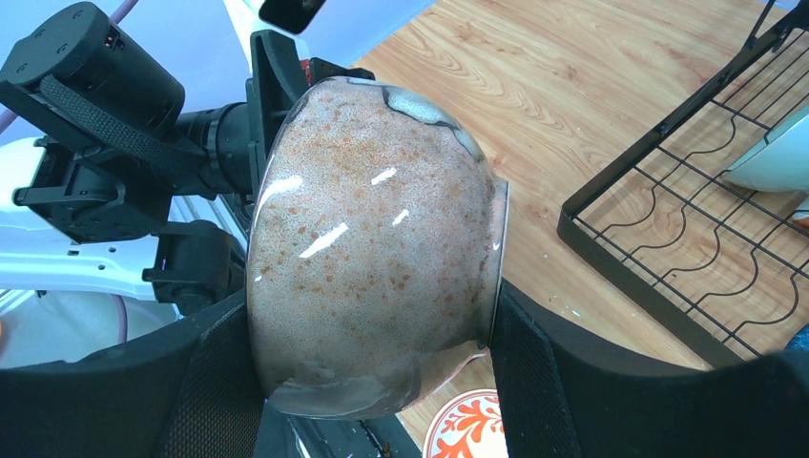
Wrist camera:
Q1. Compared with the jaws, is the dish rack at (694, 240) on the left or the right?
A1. right

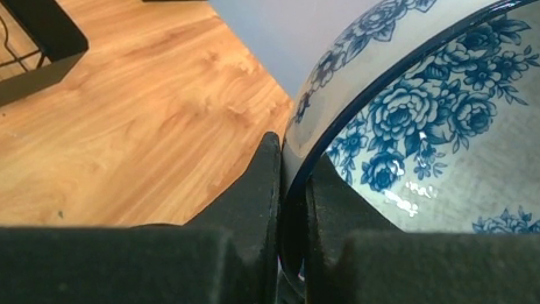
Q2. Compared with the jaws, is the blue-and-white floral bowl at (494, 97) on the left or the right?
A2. right

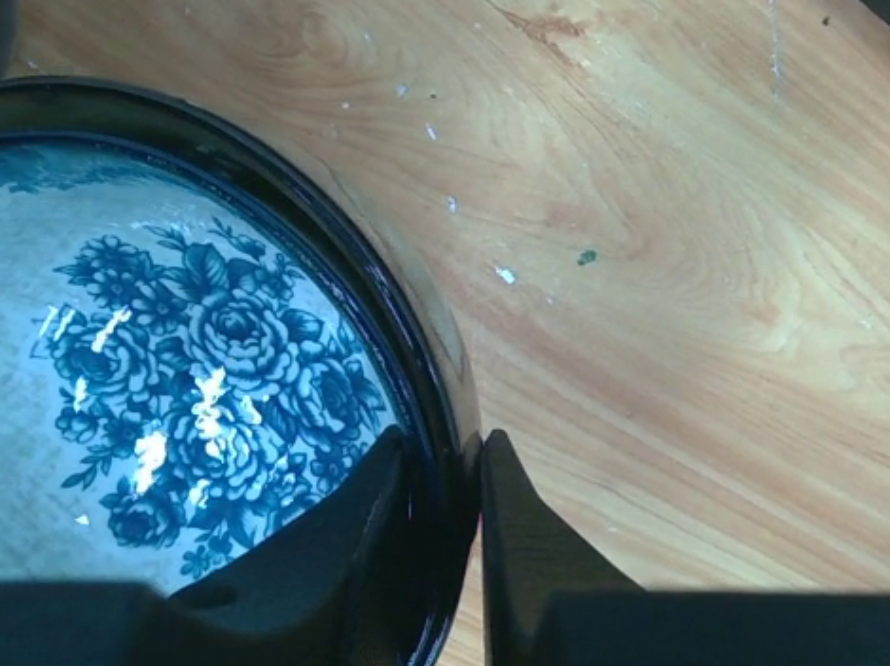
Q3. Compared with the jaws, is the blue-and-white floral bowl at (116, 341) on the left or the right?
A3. left

